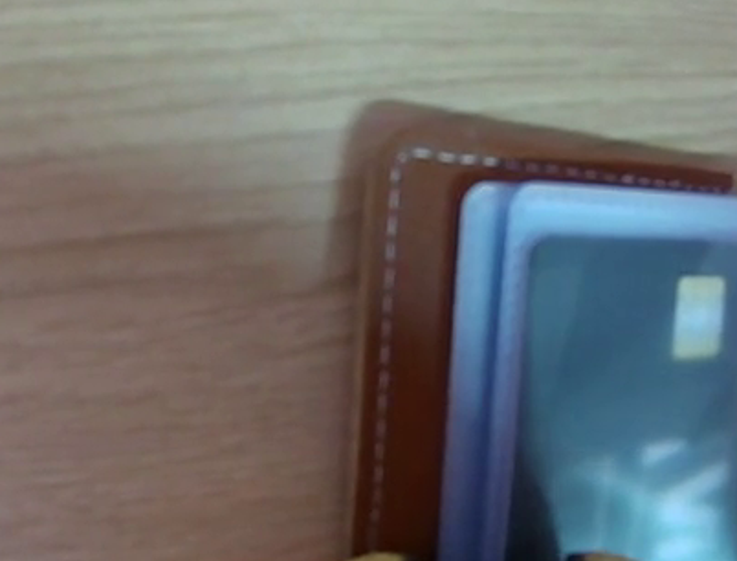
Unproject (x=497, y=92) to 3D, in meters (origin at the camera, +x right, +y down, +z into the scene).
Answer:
(0.016, -0.024, 0.095)

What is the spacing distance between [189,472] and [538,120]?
6.2cm

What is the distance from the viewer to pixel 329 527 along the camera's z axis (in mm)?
95

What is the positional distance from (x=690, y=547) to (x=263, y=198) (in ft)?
0.26

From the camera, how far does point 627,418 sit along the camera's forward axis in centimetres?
9.7

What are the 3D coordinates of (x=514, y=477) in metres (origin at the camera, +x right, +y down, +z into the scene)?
(0.018, 0.025, 0.094)

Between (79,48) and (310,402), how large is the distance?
0.05 m

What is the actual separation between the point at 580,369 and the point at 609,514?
23mm

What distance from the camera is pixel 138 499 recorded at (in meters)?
0.09

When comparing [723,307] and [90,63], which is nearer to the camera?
[90,63]

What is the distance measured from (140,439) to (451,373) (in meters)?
0.04

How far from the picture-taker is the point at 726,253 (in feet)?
0.33

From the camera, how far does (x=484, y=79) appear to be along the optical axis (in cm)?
9.4

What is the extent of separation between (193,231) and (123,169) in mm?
11

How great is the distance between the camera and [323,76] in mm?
87

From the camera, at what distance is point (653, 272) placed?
0.10 m

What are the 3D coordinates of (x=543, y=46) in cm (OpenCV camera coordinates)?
(2.3, -3.0, 9.6)

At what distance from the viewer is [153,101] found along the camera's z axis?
0.268ft

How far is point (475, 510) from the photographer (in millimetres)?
94
